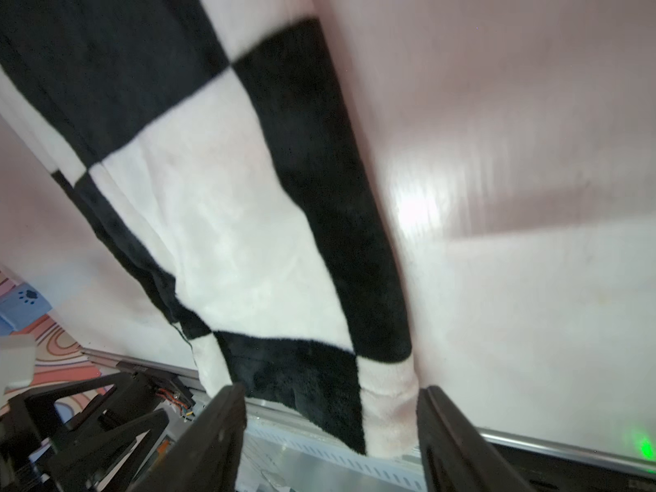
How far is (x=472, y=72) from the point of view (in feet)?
0.294

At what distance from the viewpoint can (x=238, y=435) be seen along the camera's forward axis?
0.091 meters

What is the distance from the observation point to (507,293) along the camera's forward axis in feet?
0.412

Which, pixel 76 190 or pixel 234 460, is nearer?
pixel 234 460

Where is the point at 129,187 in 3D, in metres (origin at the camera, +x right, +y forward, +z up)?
(-0.128, 0.185, 0.035)

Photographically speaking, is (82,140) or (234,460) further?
(82,140)

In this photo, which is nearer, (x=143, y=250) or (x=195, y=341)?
(x=143, y=250)

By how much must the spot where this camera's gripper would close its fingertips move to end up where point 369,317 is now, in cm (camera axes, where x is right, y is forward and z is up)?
(1.8, 6.2, 1.2)

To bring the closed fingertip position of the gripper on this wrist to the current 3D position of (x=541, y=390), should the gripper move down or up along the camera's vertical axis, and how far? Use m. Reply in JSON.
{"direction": "down", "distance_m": 0.024}

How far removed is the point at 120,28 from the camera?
0.121m

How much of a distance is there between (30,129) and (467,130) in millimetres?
292

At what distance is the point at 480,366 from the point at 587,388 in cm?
4.9

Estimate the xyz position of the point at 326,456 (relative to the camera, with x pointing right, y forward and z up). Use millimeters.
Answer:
(-1, 343, -244)

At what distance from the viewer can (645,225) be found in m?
0.090

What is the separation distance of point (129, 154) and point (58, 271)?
350mm

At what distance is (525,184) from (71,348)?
0.867 metres

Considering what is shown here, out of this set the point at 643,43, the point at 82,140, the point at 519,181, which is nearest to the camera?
the point at 643,43

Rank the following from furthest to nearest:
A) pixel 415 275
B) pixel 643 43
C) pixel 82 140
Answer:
pixel 82 140 > pixel 415 275 > pixel 643 43

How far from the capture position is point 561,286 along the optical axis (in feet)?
0.372

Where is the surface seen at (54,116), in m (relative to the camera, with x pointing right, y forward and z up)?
(-0.171, 0.182, 0.076)

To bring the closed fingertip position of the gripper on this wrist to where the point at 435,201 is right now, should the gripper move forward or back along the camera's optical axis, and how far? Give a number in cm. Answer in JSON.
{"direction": "forward", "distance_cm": 2.3}

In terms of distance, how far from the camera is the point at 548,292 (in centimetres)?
11.7

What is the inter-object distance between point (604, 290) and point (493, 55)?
9.8 cm

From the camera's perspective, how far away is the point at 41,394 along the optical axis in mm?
273

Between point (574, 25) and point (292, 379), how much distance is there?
233mm

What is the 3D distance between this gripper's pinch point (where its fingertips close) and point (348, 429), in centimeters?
12.2

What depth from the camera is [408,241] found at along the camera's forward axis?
13.5 cm
